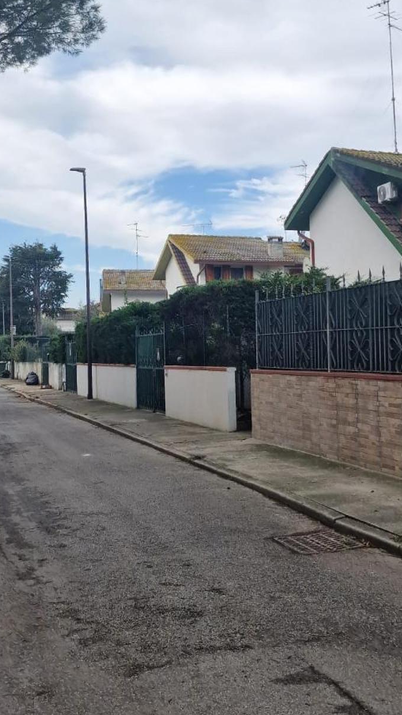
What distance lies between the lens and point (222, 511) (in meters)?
8.00

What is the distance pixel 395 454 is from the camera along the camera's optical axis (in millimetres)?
8974

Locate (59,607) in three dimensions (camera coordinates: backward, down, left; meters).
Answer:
(-5.16, 1.70, 0.96)

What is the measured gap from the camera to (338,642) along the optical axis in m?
4.39

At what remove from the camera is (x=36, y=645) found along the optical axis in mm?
4488

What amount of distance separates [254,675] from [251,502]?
176 inches

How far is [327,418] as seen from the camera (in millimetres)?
10647

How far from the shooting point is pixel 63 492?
947 cm

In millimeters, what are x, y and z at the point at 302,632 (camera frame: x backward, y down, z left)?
(-4543, 1672, -622)

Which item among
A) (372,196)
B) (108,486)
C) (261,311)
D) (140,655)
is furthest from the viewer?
(372,196)

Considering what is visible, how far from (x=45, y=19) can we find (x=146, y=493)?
703 centimetres

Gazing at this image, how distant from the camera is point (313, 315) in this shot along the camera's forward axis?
11.2m

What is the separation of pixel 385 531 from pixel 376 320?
11.7ft

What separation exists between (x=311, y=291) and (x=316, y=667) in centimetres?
796

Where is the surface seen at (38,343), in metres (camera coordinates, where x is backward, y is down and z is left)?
(-46.70, -0.92, 10.26)

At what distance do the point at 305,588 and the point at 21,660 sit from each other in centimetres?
207

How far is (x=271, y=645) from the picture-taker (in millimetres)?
4361

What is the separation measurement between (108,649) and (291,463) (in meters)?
6.37

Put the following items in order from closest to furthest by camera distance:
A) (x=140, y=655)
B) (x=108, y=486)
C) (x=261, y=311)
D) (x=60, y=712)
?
(x=60, y=712), (x=140, y=655), (x=108, y=486), (x=261, y=311)

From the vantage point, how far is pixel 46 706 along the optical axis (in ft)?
12.2

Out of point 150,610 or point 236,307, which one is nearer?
point 150,610

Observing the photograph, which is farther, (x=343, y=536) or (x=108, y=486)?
(x=108, y=486)

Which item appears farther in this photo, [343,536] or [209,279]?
[209,279]
